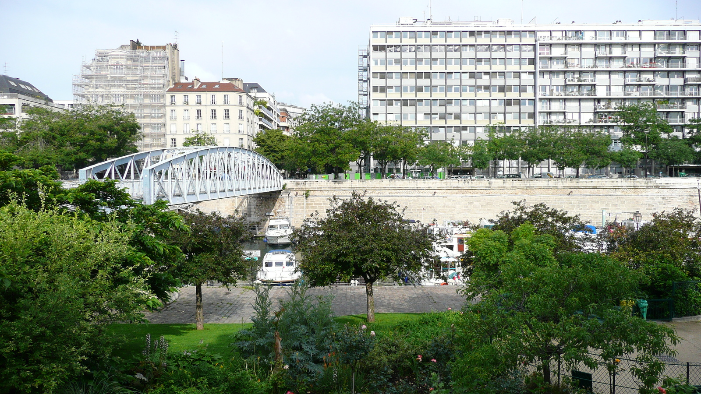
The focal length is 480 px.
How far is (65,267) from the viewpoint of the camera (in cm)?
661

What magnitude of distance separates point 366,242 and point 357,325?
238cm

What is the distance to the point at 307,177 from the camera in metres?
63.4

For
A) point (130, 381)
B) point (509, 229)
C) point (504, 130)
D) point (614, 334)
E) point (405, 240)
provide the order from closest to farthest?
1. point (614, 334)
2. point (130, 381)
3. point (405, 240)
4. point (509, 229)
5. point (504, 130)

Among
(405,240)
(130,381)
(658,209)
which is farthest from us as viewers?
(658,209)

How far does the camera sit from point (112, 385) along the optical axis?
749cm

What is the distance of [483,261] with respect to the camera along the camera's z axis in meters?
13.8

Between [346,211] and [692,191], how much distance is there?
47.0m

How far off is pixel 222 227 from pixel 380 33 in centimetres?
5340

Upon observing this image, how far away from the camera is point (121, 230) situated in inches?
355

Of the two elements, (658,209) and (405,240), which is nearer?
(405,240)

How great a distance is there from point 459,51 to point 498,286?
194ft

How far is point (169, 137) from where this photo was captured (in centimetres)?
6134

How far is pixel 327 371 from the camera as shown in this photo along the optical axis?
8.80 meters

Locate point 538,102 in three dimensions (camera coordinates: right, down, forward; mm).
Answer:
(25446, -12827, 64250)

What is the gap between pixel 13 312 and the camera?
6594mm

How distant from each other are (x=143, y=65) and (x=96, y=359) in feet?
210

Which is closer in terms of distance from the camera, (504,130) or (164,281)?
(164,281)

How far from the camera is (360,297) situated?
60.6 feet

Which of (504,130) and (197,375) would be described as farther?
(504,130)

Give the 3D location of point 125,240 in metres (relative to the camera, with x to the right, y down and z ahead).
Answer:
(-3.72, 0.73, 7.87)

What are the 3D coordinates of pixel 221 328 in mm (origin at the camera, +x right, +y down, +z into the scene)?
(-3688, 3775, 13625)

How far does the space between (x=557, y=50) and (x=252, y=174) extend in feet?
162
